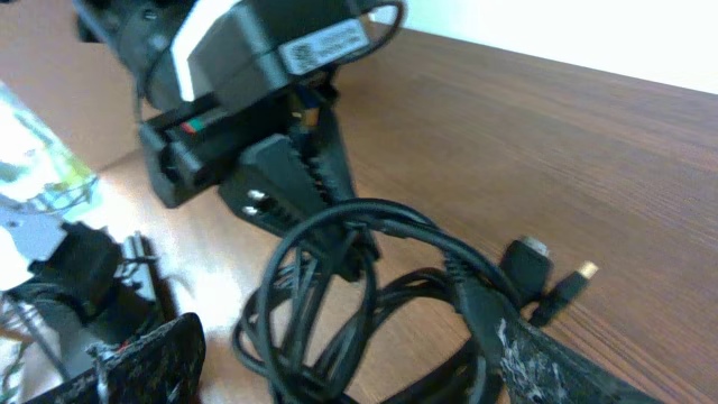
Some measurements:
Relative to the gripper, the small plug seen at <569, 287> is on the right.
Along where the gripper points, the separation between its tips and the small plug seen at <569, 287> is five centimetres.
